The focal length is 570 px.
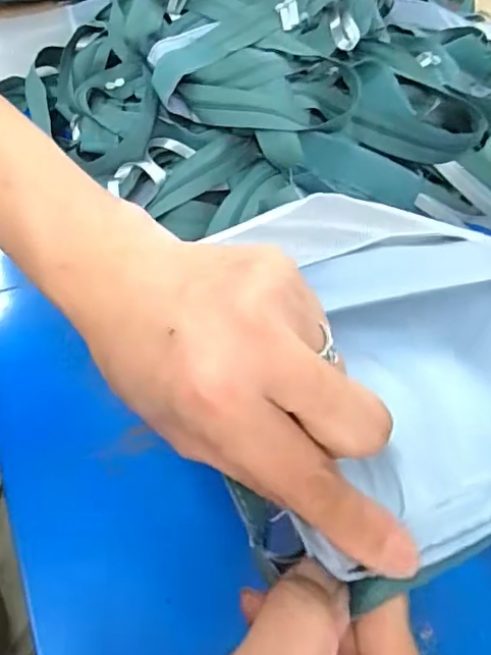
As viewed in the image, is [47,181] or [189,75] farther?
[189,75]

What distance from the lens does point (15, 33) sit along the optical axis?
29.55 inches

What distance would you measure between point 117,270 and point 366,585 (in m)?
0.14

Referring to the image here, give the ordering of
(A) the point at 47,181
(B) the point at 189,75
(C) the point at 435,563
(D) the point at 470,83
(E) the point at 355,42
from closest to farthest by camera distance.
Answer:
(C) the point at 435,563
(A) the point at 47,181
(B) the point at 189,75
(E) the point at 355,42
(D) the point at 470,83

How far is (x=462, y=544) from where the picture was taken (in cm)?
24.2

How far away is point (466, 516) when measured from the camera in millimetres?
245

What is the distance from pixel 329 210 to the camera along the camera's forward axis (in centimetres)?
46.4

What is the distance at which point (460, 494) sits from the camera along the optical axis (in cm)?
24.6

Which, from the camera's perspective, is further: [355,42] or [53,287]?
[355,42]

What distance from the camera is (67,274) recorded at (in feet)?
0.83

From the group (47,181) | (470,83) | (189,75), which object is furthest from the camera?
(470,83)

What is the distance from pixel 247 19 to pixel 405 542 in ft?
1.79

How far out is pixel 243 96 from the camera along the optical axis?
1.776 feet

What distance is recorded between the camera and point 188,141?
1.884ft

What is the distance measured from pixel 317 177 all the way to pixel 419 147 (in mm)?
115

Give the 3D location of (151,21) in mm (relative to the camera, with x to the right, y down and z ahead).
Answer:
(-101, -340, 566)

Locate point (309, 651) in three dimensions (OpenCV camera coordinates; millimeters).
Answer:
(16, 95, 218)

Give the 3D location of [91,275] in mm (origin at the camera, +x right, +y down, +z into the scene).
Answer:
(-70, -24, 251)

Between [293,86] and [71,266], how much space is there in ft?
1.31

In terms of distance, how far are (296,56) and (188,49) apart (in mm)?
117

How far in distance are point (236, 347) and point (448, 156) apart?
0.46 meters

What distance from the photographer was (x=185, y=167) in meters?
0.57

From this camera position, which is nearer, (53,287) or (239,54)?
(53,287)
